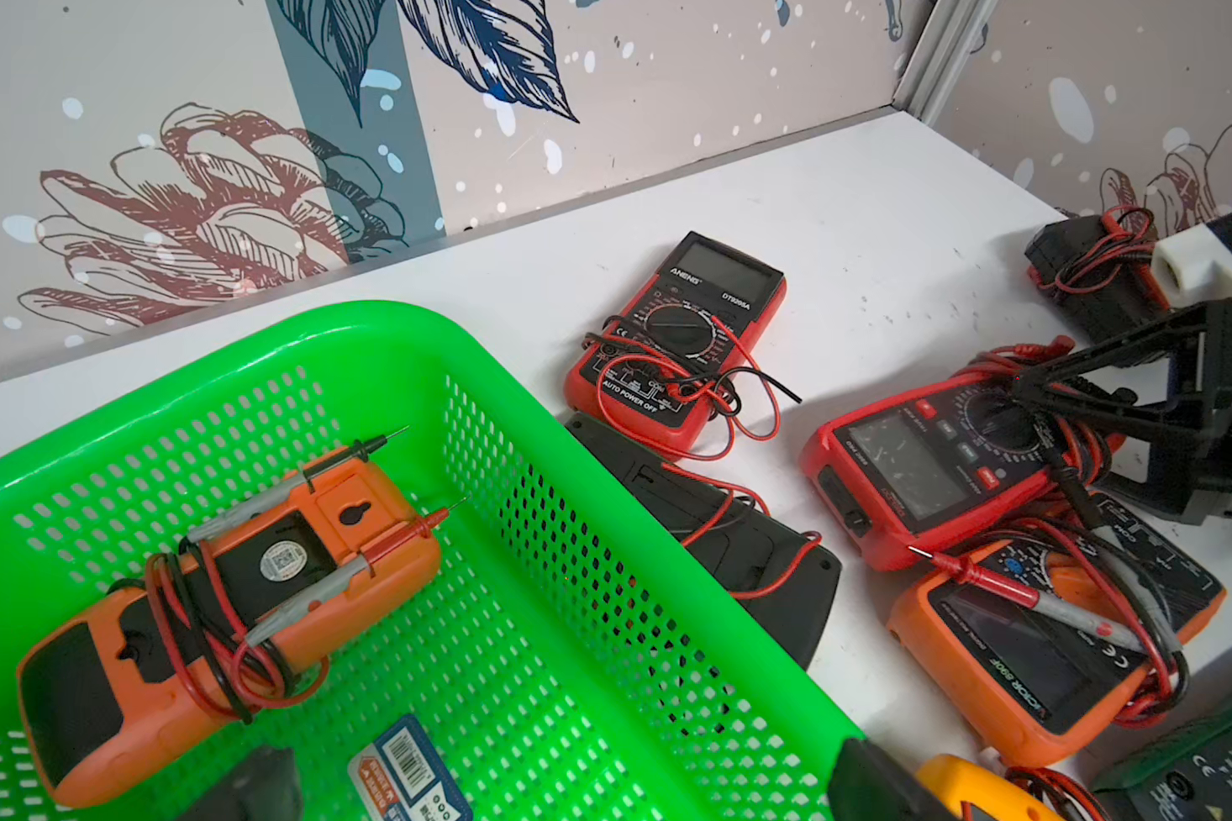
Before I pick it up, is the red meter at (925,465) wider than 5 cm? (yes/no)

yes

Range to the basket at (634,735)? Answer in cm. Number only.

26.5

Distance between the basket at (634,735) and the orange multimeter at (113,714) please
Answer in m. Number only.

0.216

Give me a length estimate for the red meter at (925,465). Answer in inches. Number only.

4.9

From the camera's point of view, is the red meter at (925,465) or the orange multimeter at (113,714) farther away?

red meter

